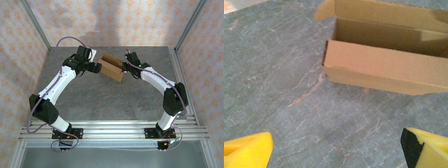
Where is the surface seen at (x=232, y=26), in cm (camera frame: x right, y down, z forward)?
(-28.3, -16.2, 37.8)

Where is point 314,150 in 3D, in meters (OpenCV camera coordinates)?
(-0.042, 0.143, 0.296)

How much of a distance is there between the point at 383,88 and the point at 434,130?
0.150 meters

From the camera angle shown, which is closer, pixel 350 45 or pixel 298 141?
pixel 350 45

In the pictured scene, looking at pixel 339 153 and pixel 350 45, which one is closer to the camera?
pixel 350 45

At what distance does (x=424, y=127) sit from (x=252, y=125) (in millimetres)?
387

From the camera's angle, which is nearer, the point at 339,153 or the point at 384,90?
the point at 339,153

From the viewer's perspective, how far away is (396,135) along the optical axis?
30.0 cm

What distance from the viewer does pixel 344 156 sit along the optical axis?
0.292m

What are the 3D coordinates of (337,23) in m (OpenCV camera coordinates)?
(0.006, -0.109, 0.244)

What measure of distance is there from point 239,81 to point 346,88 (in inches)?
10.43

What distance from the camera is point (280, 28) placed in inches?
14.68

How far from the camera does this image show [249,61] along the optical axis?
351mm

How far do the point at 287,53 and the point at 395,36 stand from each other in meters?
0.256

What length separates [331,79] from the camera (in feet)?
0.965

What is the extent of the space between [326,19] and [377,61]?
0.814ft

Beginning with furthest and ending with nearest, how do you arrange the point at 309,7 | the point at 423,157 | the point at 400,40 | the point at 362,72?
the point at 309,7, the point at 400,40, the point at 362,72, the point at 423,157

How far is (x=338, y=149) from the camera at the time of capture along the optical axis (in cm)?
29.5

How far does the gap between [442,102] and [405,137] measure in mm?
305

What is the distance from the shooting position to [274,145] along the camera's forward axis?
30.1 centimetres

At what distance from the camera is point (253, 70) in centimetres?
34.4

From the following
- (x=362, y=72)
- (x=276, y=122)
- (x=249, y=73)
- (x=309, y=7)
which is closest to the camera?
(x=362, y=72)

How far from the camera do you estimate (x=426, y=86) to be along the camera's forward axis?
19.6cm
